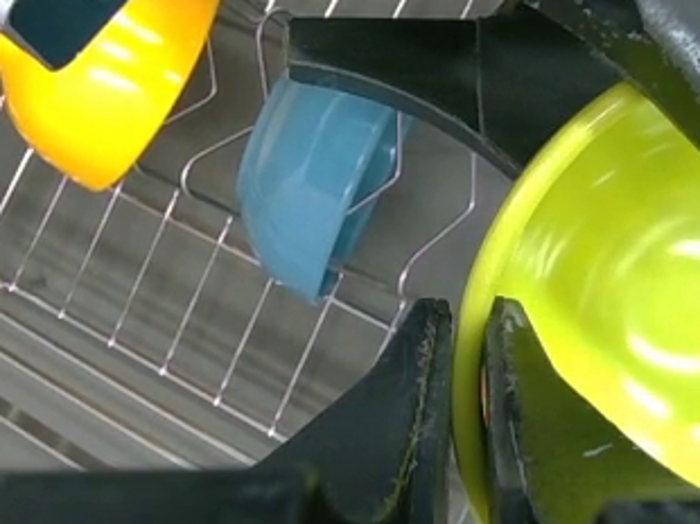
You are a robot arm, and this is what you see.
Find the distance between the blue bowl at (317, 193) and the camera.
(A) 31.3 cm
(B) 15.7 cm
(A)
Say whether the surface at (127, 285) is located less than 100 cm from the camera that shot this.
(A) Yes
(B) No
(A)
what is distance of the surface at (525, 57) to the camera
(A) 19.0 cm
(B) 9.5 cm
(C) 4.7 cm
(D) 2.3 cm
(A)
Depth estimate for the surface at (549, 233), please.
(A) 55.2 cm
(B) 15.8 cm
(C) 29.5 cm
(B)
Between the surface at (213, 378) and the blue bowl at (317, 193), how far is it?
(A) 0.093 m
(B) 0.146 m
(B)
